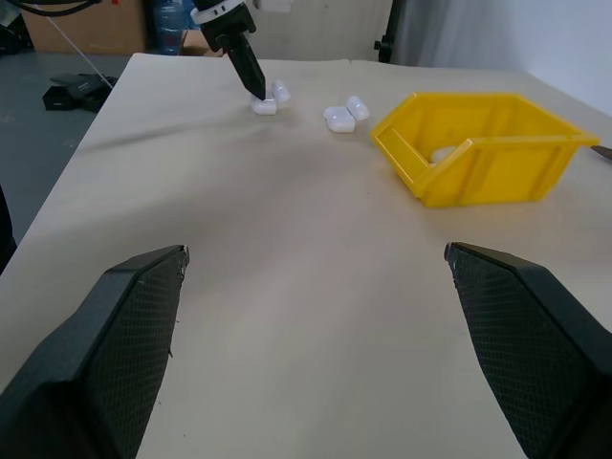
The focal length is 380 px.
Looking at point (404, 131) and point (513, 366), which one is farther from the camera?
point (404, 131)

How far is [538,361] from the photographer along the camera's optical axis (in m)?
0.065

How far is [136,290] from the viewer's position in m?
0.071

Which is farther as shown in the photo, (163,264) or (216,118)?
(216,118)

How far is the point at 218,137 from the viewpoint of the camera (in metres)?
0.458

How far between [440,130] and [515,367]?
0.432 metres

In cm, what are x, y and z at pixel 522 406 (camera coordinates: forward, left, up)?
(6.9, -4.2, -3.3)

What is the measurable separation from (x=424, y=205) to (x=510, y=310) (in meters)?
0.319

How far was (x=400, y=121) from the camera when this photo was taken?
43.3cm

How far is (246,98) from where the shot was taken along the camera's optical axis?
1.820 feet

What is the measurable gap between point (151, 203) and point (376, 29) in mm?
907

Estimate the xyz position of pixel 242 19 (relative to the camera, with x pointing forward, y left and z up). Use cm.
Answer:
(43.0, 6.5, 24.1)

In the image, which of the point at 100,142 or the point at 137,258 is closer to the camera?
the point at 137,258

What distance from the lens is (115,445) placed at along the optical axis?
61mm

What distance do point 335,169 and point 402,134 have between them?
9.7 cm

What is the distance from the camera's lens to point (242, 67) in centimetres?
46.1

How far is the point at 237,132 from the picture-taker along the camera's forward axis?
47.1cm

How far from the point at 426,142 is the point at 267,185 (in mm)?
213

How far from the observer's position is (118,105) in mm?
500

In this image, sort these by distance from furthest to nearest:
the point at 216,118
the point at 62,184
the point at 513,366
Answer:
the point at 216,118, the point at 62,184, the point at 513,366

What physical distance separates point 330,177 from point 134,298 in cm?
34.9

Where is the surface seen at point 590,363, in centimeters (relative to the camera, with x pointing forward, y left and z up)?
(5.6, -4.4, -2.0)

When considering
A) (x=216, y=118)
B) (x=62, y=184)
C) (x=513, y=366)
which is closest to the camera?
(x=513, y=366)
